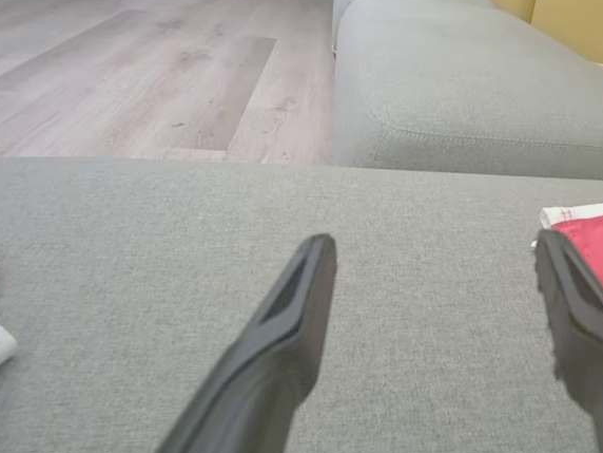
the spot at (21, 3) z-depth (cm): 265
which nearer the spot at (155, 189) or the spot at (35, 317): spot at (35, 317)
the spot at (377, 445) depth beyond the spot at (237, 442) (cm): 16
